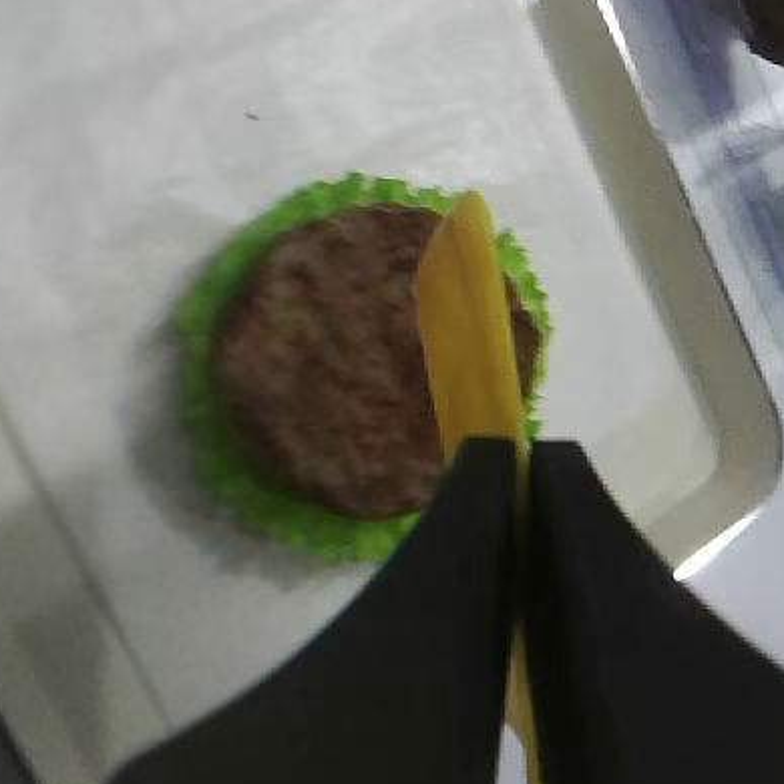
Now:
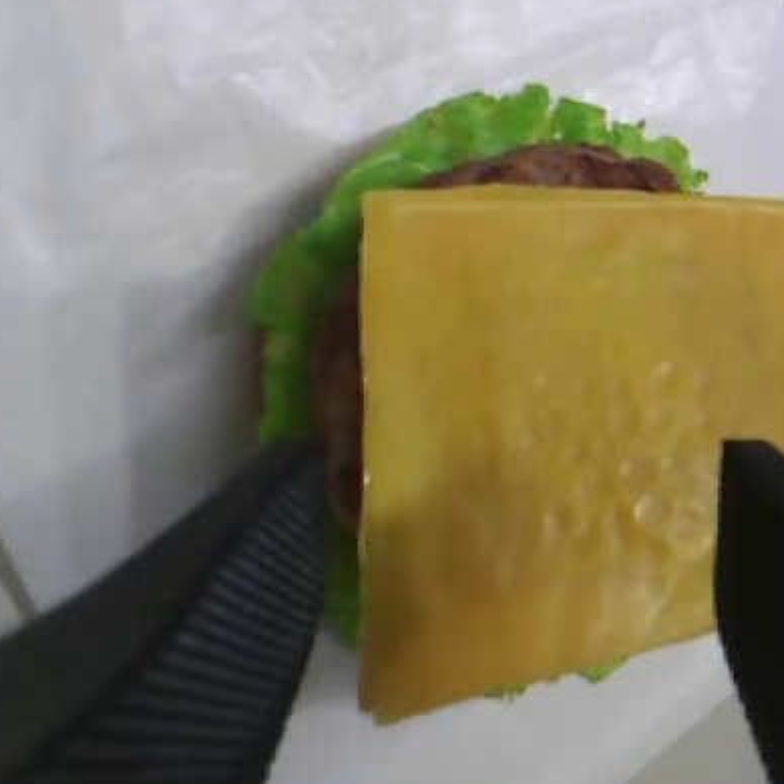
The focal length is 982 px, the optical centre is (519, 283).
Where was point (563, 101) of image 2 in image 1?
[377, 179]
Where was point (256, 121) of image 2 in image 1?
[184, 214]
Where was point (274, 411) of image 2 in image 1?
[202, 385]
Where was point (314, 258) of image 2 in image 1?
[219, 291]
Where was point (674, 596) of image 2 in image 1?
hidden
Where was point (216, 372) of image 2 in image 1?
[173, 370]
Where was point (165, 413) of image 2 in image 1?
[143, 397]
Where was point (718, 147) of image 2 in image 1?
[518, 196]
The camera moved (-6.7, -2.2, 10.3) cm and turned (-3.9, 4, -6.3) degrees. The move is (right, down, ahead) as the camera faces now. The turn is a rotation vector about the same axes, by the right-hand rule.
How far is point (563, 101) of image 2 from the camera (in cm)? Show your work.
Match in image 1: (377, 179)
Lens distortion: small
Without the rotation = (377, 179) rotated by (3.9, -4, 6.3) degrees = (321, 90)
Parallax in x = 321 − 563 = -242 px
Pixels from centre = 321 − 519 = -198 px
Depth = (focal length × move right − pixels from centre × move ahead) / parallax = (982 × (-6.7) − (-198) × 10.3) / (-242) = (-6579.4 − (-2039.4)) / (-242) = -4540 / (-242) = 18.8 cm
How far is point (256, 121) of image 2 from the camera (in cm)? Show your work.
Match in image 1: (184, 214)
Lens distortion: small
Without the rotation = (184, 214) rotated by (3.9, -4, 6.3) degrees = (116, 102)
Parallax in x = 116 − 256 = -140 px
Pixels from centre = 116 − 519 = -403 px
Depth = (focal length × move right − pixels from centre × move ahead) / parallax = (982 × (-6.7) − (-403) × 10.3) / (-140) = (-6579.4 − (-4150.9)) / (-140) = -2428.5 / (-140) = 17.3 cm
